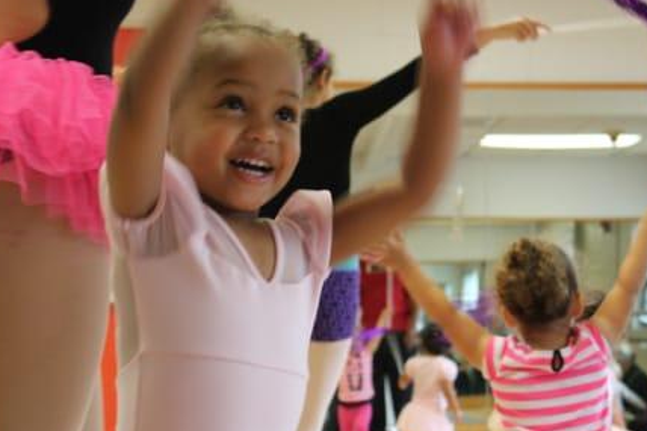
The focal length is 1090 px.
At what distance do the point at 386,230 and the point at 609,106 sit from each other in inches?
166

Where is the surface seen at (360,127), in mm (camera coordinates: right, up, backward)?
(66, 155, -1927)

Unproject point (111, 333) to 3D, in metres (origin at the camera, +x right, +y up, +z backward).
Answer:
(-0.84, -0.47, -4.32)

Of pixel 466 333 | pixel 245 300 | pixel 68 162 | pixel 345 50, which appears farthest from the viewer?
pixel 345 50

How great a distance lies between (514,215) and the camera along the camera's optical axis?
213 inches

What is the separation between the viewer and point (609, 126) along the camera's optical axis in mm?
5286

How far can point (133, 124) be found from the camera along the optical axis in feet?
2.91

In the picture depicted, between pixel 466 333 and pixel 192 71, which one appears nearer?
pixel 192 71

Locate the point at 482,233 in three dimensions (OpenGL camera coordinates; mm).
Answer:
(780, -89, -5307)

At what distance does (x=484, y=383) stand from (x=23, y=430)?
430 cm

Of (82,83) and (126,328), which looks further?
(82,83)

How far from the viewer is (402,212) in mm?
1078

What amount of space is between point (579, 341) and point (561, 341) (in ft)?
0.13

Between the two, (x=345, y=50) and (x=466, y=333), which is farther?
(x=345, y=50)

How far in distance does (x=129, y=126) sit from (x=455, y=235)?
448 cm

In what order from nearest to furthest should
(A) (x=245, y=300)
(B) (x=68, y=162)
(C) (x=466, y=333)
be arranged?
(A) (x=245, y=300)
(B) (x=68, y=162)
(C) (x=466, y=333)

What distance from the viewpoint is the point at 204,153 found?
3.32 feet

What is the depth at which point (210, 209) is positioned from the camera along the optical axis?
1.03m

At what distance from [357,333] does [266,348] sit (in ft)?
13.7

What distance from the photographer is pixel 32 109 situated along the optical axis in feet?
3.99

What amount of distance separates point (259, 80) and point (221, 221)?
137mm

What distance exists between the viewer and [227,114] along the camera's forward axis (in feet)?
3.33

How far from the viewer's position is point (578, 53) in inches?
191
